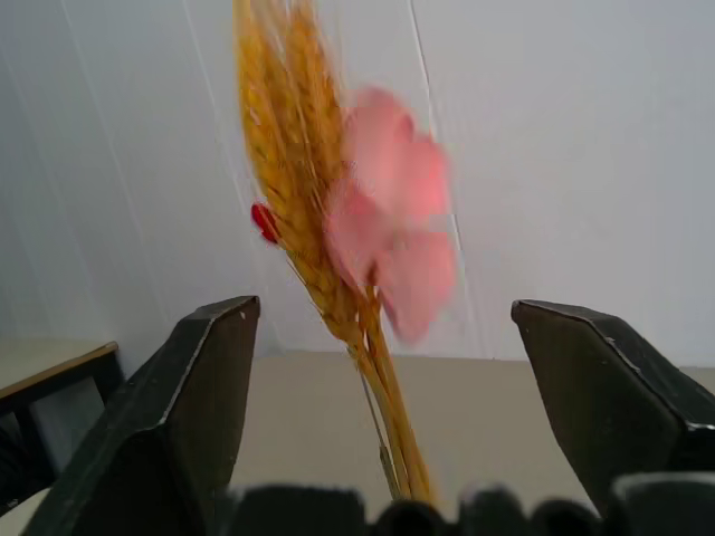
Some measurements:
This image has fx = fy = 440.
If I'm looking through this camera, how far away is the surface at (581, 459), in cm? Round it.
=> Close to 8 centimeters.
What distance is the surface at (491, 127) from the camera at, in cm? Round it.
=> 52 centimeters, roughly.
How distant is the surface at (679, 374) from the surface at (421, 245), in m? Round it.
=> That's roughly 0.08 meters.
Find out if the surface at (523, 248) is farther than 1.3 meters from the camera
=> No.
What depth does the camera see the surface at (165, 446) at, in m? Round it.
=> Somewhere near 0.06 meters.
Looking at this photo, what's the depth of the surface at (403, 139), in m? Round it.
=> Maybe 0.13 meters.
